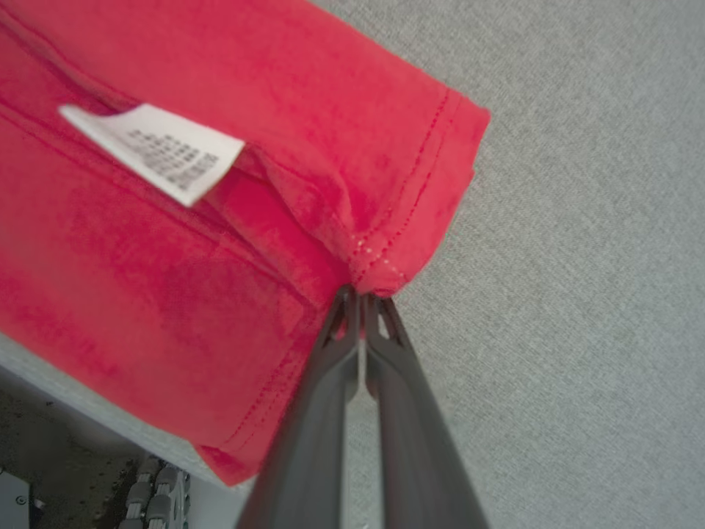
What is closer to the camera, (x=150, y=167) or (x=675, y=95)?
(x=150, y=167)

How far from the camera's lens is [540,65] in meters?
0.149

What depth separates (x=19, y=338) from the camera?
11.1 cm

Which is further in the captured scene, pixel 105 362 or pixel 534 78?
pixel 534 78

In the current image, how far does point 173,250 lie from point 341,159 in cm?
6.1

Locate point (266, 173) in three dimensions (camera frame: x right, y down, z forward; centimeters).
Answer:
(-2.7, -2.8, 11.2)

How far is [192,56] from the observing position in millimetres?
104

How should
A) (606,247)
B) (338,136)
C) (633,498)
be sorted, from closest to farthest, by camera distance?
1. (338,136)
2. (606,247)
3. (633,498)

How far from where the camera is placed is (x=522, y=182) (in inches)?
5.93

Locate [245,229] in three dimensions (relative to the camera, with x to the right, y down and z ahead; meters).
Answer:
(-0.034, -0.011, 0.116)

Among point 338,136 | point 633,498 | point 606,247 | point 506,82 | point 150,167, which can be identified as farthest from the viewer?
point 633,498

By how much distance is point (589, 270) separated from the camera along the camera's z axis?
165 millimetres

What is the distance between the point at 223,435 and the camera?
0.428 feet

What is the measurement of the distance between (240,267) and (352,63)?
74 mm

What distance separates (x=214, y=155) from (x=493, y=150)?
4.18 inches

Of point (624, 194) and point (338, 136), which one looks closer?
point (338, 136)

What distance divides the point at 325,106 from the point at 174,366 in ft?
0.326

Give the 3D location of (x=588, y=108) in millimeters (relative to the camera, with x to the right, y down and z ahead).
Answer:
(104, -69, 158)

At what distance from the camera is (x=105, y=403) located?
127 mm

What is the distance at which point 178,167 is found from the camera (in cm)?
9.4

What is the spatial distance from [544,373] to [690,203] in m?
0.120

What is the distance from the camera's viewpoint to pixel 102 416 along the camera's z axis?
0.129m
